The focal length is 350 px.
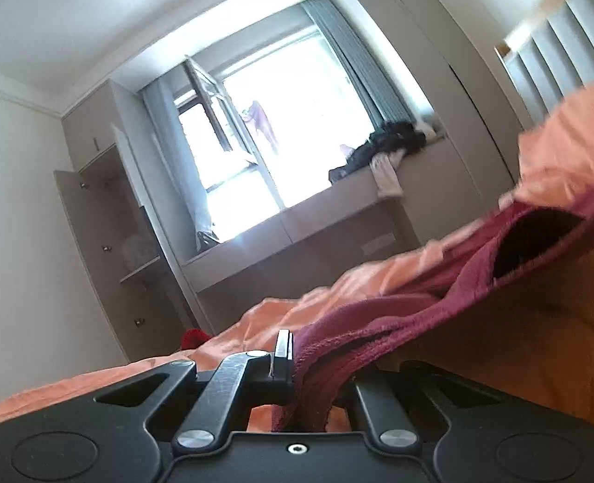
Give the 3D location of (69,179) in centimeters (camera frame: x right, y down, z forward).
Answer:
(-163.1, -46.4, 208.8)

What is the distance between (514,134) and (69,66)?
10.451 ft

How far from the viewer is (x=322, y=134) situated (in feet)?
9.224

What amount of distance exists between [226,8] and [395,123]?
1.516 metres

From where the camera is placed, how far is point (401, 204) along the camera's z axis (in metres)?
1.952

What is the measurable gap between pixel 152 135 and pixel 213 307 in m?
1.470

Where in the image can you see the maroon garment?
[410,312]

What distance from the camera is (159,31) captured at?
82.42 inches

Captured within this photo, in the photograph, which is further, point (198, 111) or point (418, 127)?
point (198, 111)

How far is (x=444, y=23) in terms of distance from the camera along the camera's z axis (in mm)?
1879

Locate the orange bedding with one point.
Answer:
(549, 353)

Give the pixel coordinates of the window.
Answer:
(275, 154)

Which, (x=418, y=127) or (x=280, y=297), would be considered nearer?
(x=418, y=127)

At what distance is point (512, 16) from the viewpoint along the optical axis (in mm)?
1338

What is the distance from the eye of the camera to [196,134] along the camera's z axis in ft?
9.182

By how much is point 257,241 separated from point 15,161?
1691 mm

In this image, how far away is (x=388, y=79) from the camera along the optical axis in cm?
234.2

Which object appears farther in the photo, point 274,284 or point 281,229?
point 274,284

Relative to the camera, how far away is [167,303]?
258.3cm

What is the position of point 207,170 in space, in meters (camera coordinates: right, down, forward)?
(-0.739, -0.594, 2.797)
